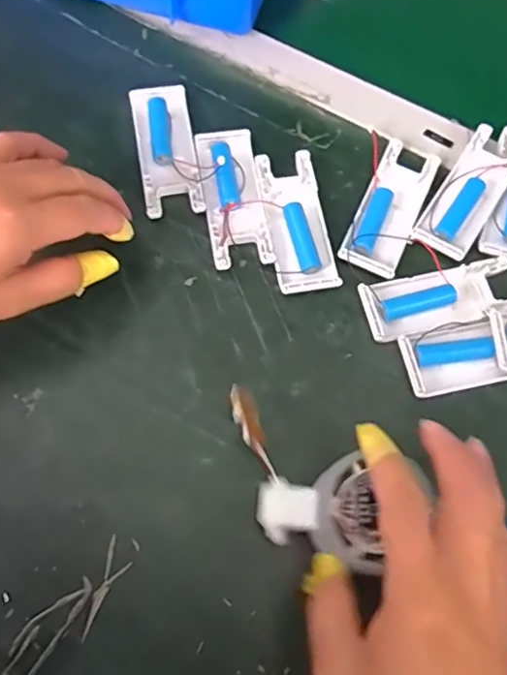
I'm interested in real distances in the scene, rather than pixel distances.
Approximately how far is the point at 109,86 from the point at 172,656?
370 mm

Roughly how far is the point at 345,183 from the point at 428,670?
0.30 metres

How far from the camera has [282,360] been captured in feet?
1.18

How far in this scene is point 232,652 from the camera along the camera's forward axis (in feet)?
1.02

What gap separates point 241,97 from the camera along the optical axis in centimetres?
42.1

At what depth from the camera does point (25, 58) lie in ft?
1.36

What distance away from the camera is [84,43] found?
427mm

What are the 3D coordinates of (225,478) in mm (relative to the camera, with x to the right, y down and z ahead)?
(-16, 81, 338)

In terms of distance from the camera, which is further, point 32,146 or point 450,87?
point 450,87

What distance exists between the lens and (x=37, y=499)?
0.33 m

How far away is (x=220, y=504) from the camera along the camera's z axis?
33.4cm

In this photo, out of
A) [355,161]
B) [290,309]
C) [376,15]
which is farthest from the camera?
[376,15]

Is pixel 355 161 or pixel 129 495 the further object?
pixel 355 161

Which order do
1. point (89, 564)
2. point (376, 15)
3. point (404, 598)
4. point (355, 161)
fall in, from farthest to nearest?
point (376, 15), point (355, 161), point (89, 564), point (404, 598)

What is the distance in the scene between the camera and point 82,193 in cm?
30.8

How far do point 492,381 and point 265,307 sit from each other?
150 millimetres

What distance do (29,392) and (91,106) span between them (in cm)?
21.2

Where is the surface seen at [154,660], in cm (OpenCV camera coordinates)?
(-5.0, 16.4, 30.7)

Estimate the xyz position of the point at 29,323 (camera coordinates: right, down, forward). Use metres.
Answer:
(-0.136, -0.009, 0.357)

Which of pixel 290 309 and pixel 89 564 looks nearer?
pixel 89 564

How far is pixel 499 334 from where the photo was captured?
0.35 meters

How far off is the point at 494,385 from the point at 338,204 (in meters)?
0.16
